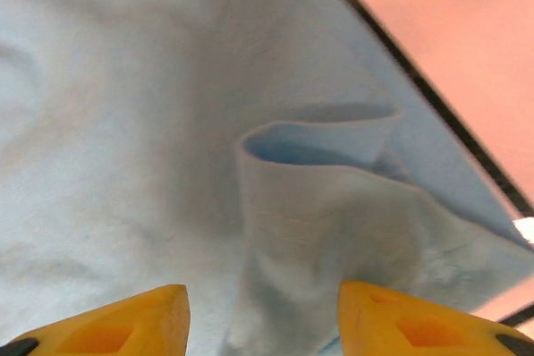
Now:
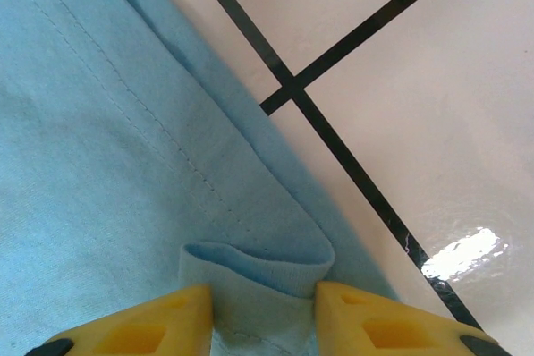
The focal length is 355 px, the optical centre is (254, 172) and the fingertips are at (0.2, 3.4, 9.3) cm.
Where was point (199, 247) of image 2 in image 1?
[261, 138]
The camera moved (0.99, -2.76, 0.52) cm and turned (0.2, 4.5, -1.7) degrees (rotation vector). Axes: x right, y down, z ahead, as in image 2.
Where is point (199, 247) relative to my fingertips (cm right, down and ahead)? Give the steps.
Same point in image 1: (261, 138)
Lens distortion: small
With the camera's turn undone = (261, 138) rotated by (-0.2, -4.5, 1.7) degrees = (234, 139)
Shift in y = 139 - 247 = -108 px
Pixels from centre = 139 - 172 = -33 px
Depth = (focal length * move down - pixels from centre * move ahead) / shift = (355 * (-2.76) - (-33) * 0.52) / (-108) = (-979.8 - (-17.16)) / (-108) = -962.64 / (-108) = 8.9 cm
Right of the camera = (x - centre x) * depth / focal length = (199 - 254) * 8.9 / 355 = -1.4 cm
Down from the camera = (y - centre y) * depth / focal length = (247 - 172) * 8.9 / 355 = 1.9 cm
Offset = (right, down, depth) - fingertips = (-1.4, 1.9, 8.9) - (0.2, 3.4, 9.3) = (-1.6, -1.5, -0.4) cm
Would closing now pinch that exact spot? maybe
